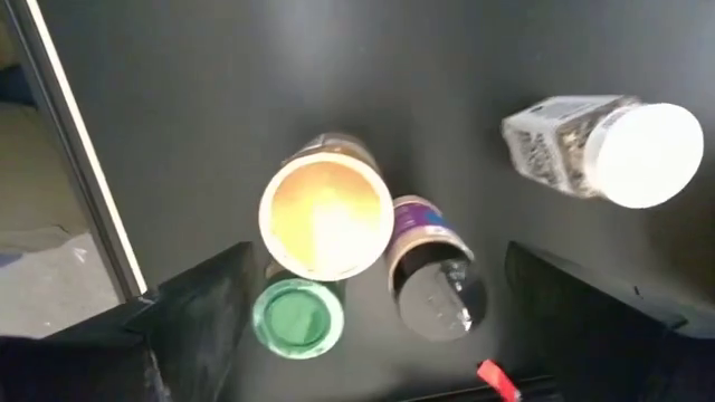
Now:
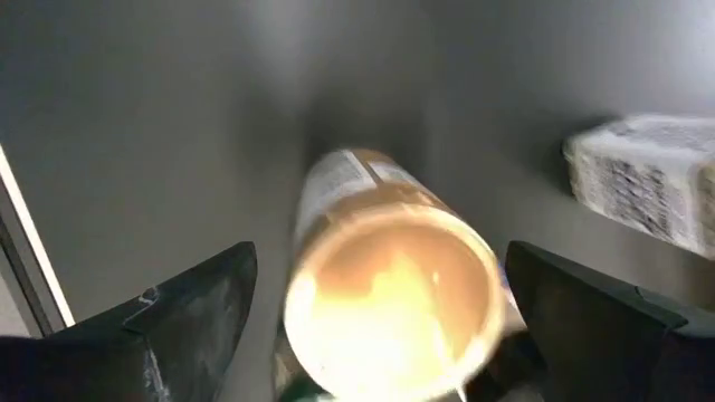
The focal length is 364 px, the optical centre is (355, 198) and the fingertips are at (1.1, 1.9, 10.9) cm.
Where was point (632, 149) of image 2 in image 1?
[530, 122]
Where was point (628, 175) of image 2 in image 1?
[530, 142]
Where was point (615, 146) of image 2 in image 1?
[522, 121]
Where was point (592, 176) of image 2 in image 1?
[515, 146]
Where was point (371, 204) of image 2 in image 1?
[311, 156]
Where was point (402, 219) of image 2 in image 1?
[323, 161]
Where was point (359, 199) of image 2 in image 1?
[307, 155]
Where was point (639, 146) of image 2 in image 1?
[535, 120]
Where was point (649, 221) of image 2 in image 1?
[547, 176]
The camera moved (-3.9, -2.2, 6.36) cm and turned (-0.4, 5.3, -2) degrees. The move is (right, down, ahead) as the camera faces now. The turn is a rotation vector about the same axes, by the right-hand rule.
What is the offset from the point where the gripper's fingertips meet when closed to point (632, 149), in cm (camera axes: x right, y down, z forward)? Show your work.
Same point in image 1: (530, 122)
Lens distortion: small
With the camera's turn undone = (530, 122) rotated by (0.4, -5.3, 2) degrees = (493, 128)
Parallax in x = 493 - 632 = -139 px
Pixels from centre = 493 - 355 = 138 px
Depth = (focal length * move right - pixels from centre * move ahead) / parallax = (364 * (-3.9) - 138 * 6.36) / (-139) = (-1419.6 - 877.68) / (-139) = -2297.28 / (-139) = 16.5 cm
Right of the camera ~ 12.7 cm
Down from the camera ~ -2.3 cm
Offset = (right, down, depth) - fingertips = (12.7, -2.3, 16.5) - (1.1, 1.9, 10.9) = (11.6, -4.2, 5.6) cm
Between the fingers? no
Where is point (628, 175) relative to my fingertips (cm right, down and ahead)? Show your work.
Same point in image 1: (530, 142)
Lens distortion: small
With the camera's turn undone = (530, 142) rotated by (0.4, -5.3, 2) degrees = (492, 147)
Parallax in x = 492 - 628 = -136 px
Pixels from centre = 492 - 355 = 137 px
Depth = (focal length * move right - pixels from centre * move ahead) / parallax = (364 * (-3.9) - 137 * 6.36) / (-136) = (-1419.6 - 871.32) / (-136) = -2290.92 / (-136) = 16.8 cm
Right of the camera ~ 12.8 cm
Down from the camera ~ -1.1 cm
Offset = (right, down, depth) - fingertips = (12.8, -1.1, 16.8) - (1.1, 1.9, 10.9) = (11.7, -3.0, 5.9) cm
Between the fingers? no
